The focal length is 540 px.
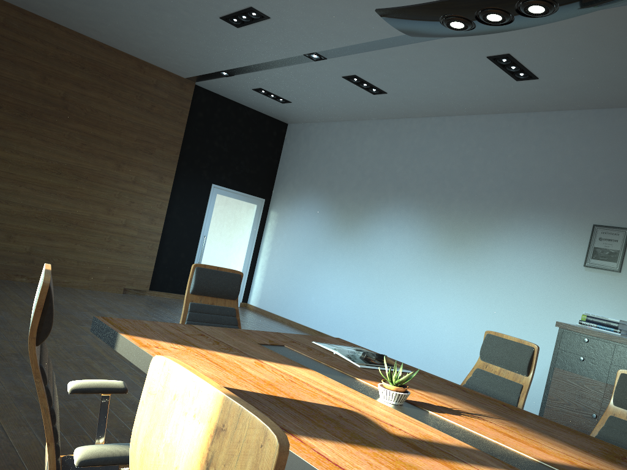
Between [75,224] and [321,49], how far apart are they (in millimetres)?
4595

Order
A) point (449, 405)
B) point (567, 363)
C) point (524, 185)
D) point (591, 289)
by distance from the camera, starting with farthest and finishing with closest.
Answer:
point (524, 185) > point (591, 289) > point (567, 363) > point (449, 405)

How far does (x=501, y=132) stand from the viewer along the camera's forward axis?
7.14 meters

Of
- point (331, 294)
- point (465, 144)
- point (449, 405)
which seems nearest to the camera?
point (449, 405)

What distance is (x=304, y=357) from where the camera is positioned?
9.66ft

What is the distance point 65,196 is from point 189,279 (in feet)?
18.0

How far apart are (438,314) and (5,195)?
625 centimetres

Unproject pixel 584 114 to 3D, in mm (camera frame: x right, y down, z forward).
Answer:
(3185, -1716, 6377)

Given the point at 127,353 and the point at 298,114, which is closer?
the point at 127,353

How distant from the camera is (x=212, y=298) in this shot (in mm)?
3683

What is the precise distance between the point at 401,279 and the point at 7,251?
567 centimetres

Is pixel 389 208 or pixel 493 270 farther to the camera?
pixel 389 208

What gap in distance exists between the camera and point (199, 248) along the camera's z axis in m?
9.79

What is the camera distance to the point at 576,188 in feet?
20.7

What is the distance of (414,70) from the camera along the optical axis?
638cm

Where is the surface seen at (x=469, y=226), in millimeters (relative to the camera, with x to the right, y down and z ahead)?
(2090, -447, 7275)

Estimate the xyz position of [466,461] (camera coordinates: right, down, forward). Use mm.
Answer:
(506, 669, 1797)

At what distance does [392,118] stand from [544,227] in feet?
10.4

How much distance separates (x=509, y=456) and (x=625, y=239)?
15.6ft

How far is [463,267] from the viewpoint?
7.24 metres

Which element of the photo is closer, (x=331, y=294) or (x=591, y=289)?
(x=591, y=289)

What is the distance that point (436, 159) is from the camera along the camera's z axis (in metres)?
7.85

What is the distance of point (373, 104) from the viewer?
26.6 ft
